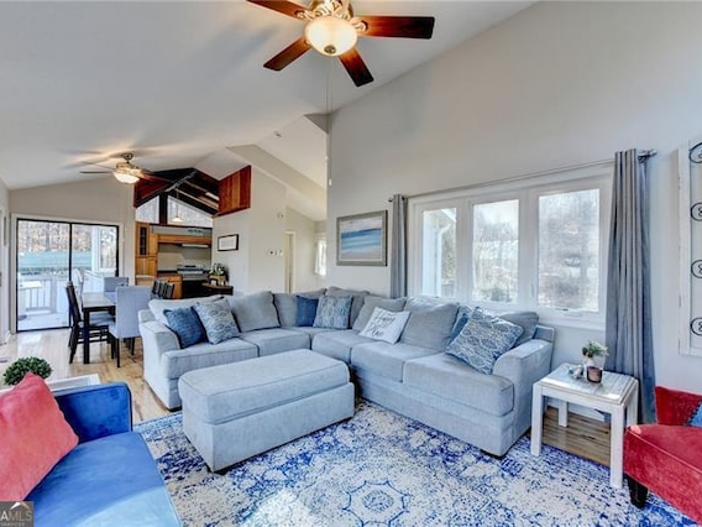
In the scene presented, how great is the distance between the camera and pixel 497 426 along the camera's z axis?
2383mm

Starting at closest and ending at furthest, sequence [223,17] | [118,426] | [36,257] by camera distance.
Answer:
[118,426] → [223,17] → [36,257]

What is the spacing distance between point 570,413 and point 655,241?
1557 millimetres

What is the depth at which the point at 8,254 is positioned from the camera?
604cm

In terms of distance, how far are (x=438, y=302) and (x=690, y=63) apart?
265 cm

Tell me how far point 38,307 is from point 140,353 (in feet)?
11.7

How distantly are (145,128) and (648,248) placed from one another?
5.19m

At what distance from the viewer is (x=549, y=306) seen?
10.5ft

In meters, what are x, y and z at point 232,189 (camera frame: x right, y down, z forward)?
(-2.63, -1.64, 8.03)

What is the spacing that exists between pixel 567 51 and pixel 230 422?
3.85 meters

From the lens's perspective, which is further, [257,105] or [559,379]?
[257,105]

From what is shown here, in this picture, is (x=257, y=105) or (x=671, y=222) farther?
(x=257, y=105)

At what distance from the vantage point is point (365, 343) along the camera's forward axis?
3.52 metres

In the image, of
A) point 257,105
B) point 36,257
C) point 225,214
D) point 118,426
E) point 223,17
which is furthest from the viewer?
point 225,214

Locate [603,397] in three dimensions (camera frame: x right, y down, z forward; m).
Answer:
(1.52, 0.81, 2.16)

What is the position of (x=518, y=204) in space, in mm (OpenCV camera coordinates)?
(1597, -560, 3424)

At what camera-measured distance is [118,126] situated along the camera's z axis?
13.4ft

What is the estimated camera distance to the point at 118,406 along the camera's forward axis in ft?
5.96

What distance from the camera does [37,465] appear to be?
4.25ft

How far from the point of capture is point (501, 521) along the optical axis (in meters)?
1.81

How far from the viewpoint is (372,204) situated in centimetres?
492

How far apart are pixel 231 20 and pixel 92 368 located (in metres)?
4.15
